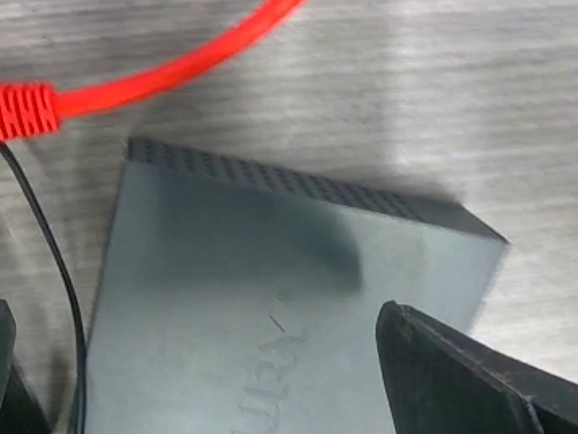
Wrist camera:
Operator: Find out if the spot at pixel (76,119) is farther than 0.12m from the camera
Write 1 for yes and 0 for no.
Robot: 1
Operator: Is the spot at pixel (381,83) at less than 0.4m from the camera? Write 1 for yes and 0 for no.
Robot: 1
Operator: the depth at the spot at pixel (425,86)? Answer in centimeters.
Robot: 17.5cm or so.
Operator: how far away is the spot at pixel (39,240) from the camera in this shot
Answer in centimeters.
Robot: Depth: 16.8cm.
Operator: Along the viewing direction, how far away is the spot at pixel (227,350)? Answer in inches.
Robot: Close to 6.4in.
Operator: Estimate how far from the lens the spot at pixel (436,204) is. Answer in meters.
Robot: That's 0.185m.
